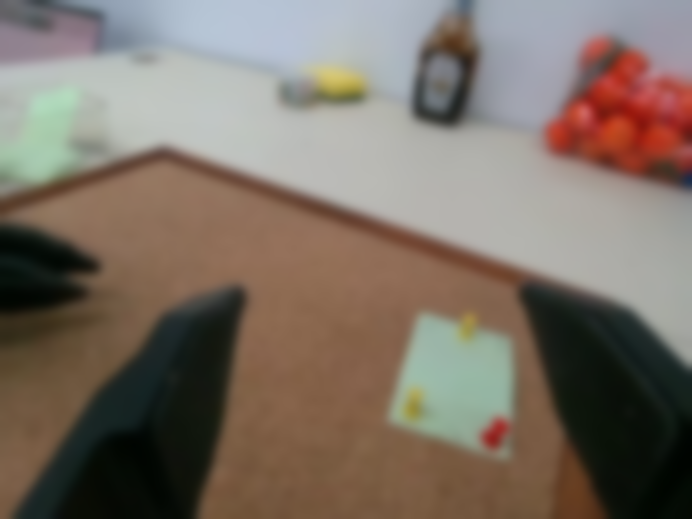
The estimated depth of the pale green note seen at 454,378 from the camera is 0.200 meters.
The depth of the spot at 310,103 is 0.638 meters.
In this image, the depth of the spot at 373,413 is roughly 0.181 meters.
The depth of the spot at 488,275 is 0.277 meters.
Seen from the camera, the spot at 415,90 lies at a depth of 0.621 meters.
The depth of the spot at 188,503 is 0.067 meters.
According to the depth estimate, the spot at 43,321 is 0.208 meters from the camera.
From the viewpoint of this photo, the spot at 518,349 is 0.220 meters away.
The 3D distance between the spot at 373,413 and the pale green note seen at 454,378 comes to 0.045 meters.
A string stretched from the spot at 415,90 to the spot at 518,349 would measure 0.497 meters.
